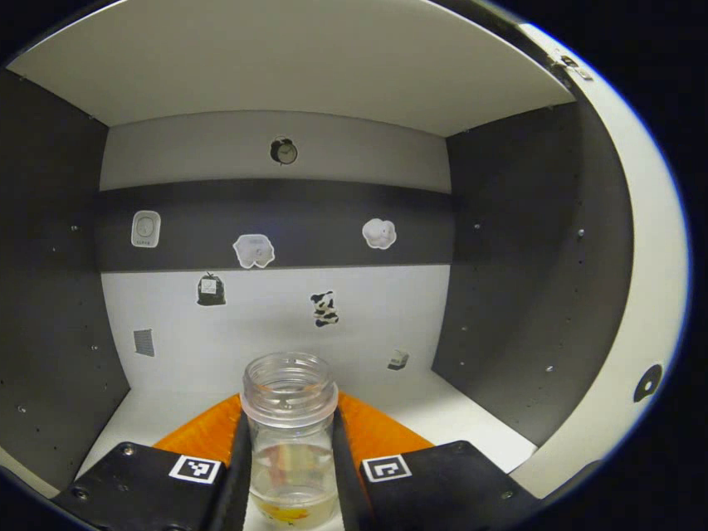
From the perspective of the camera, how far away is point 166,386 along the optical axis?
0.273 meters

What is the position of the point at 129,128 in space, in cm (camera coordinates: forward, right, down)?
(20.2, -26.9, -21.2)

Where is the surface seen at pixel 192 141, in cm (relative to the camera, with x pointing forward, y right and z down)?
(24.3, -18.3, -17.6)

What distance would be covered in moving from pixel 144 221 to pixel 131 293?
0.350ft

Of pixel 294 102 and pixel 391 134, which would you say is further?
pixel 391 134

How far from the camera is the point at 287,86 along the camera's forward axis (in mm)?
221

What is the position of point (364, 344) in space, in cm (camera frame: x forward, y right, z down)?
(36.7, 1.9, 12.8)

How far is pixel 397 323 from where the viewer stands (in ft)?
1.243

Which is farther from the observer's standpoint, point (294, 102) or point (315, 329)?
point (315, 329)

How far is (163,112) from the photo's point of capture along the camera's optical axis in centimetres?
21.1

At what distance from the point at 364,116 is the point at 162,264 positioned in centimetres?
34.2

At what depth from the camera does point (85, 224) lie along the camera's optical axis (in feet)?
0.593

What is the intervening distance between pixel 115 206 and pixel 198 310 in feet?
0.620

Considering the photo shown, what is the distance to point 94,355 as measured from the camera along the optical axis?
178 mm

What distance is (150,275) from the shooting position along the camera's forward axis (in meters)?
0.250

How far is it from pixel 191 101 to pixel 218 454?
36.0 centimetres

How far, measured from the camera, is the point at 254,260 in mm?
295

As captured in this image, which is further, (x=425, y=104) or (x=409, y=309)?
(x=409, y=309)

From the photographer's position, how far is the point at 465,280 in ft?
1.205

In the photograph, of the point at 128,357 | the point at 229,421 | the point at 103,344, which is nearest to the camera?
the point at 229,421

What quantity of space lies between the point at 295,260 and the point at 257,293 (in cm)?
6.6

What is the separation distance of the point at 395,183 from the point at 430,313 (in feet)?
0.729

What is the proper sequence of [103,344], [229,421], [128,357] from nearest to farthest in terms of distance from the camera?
1. [229,421]
2. [103,344]
3. [128,357]
